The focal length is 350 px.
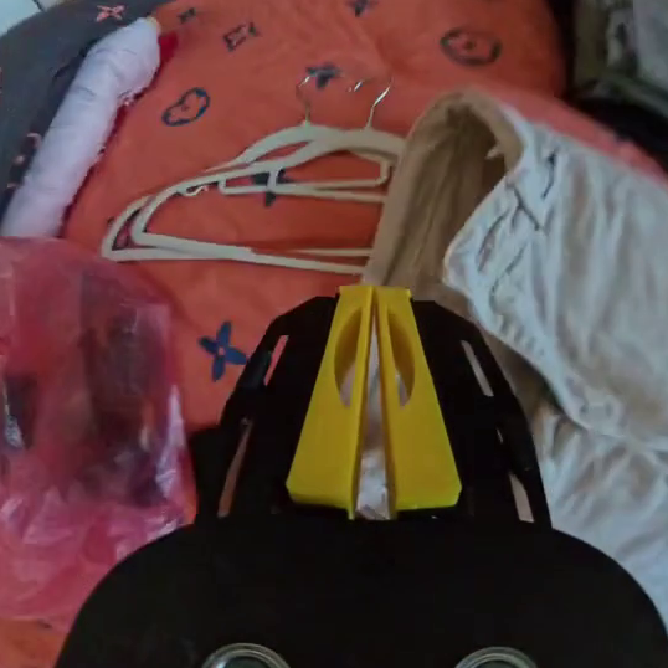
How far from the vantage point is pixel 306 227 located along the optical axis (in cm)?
34.3

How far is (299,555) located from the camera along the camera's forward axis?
52 millimetres

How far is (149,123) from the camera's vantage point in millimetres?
426

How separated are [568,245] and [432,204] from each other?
136 millimetres

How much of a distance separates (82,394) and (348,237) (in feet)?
0.912

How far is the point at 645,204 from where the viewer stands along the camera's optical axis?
10.23 inches

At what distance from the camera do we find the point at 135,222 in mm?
377

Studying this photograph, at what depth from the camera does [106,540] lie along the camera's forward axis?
0.750 ft

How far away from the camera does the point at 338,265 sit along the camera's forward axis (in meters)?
0.329

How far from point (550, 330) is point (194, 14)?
81.8 centimetres

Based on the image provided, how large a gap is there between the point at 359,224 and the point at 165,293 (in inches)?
8.80

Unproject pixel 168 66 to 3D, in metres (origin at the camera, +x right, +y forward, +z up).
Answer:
(-0.304, 0.454, 0.451)

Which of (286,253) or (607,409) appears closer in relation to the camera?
(607,409)

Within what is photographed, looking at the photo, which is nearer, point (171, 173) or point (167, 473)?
point (167, 473)

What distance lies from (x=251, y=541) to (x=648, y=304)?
1.218 feet

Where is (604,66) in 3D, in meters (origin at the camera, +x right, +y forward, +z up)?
(0.286, 0.223, 0.276)

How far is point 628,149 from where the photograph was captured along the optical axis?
0.954 ft

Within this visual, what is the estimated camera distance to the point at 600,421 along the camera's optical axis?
0.242 metres

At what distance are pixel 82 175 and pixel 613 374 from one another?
0.698m

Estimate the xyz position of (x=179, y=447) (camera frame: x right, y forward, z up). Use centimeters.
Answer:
(-15.1, 31.7, -11.3)
